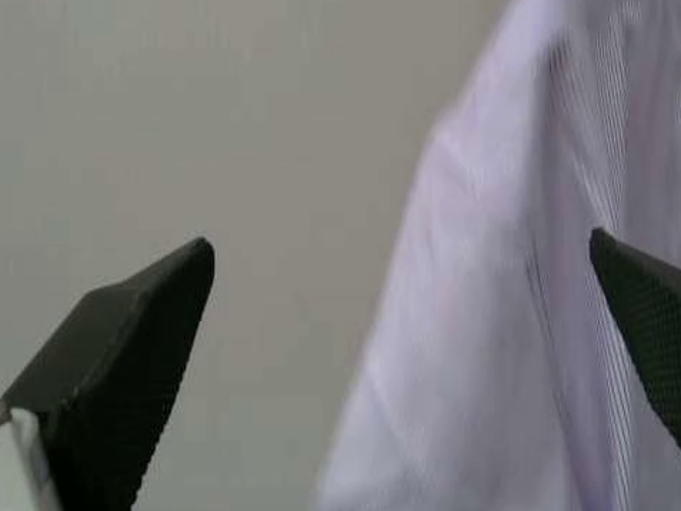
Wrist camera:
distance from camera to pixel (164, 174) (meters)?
Roughly 0.536 m
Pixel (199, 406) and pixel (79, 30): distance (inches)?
Roughly 13.7 in
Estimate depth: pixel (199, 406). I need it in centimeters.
Roughly 60.1 cm
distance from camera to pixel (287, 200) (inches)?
Roughly 21.1 in
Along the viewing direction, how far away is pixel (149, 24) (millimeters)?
Roughly 494 mm
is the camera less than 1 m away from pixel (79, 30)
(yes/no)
Yes
